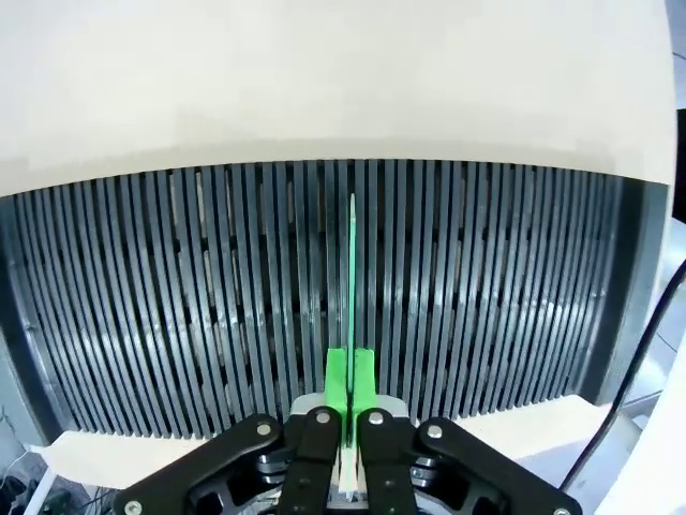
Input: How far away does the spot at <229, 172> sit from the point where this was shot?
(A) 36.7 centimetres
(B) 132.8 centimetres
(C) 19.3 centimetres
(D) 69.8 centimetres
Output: C
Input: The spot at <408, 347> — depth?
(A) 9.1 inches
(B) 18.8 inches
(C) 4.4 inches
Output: A
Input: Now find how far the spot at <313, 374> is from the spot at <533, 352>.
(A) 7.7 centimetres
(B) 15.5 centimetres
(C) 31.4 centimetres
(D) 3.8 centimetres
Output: B
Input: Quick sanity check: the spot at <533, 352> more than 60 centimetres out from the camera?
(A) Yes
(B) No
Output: B
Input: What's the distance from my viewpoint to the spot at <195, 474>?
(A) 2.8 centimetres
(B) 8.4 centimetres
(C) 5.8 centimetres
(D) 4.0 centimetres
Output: B
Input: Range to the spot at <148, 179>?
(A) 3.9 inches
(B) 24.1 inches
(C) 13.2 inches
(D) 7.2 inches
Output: D
